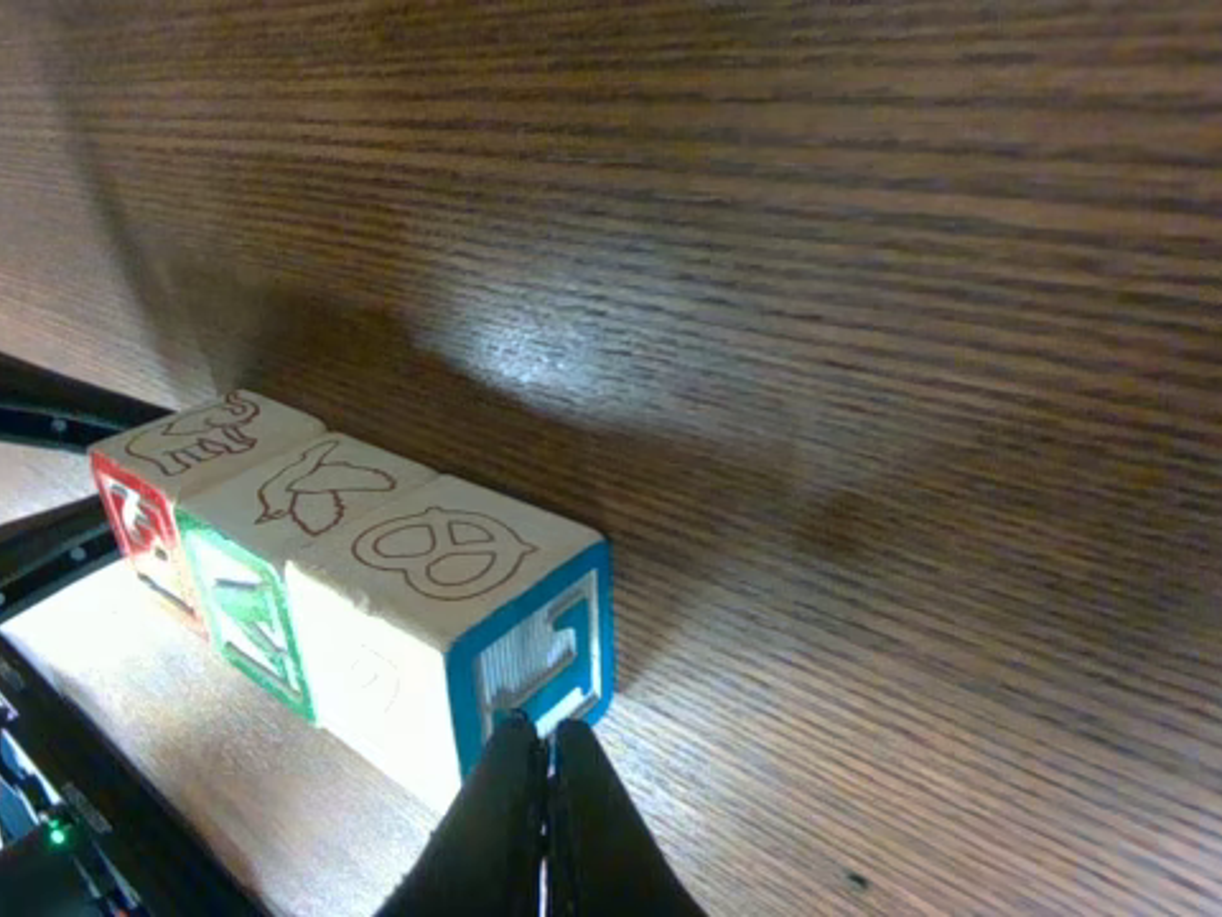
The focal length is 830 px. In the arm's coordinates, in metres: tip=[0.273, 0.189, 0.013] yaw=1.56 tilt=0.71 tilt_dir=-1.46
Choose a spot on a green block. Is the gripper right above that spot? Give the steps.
Green block: at (238, 587)
Spot straight below the gripper: (655, 651)
Offset right in the image ~ -0.053 m
Offset up in the image ~ 0.002 m
Image right, in the arm's axes = (cos(yaw), sin(yaw)) = (cos(1.56), sin(1.56)) = (0.011, 1.000)
Image up, in the arm's axes = (-sin(yaw), cos(yaw)) = (-1.000, 0.011)
Move = offset right * image right + offset up * image up = -0.053 * (0.011, 1.000) + 0.002 * (-1.000, 0.011) = (-0.003, -0.053) m
Goal = tip + move = (0.273, 0.189) + (-0.003, -0.053) = (0.270, 0.136) m
Distance to move = sqrt((-0.003)**2 + (-0.053)**2) = 0.053 m
Lined up (within 0.02 m)? 0.053 >= 0.02, so no
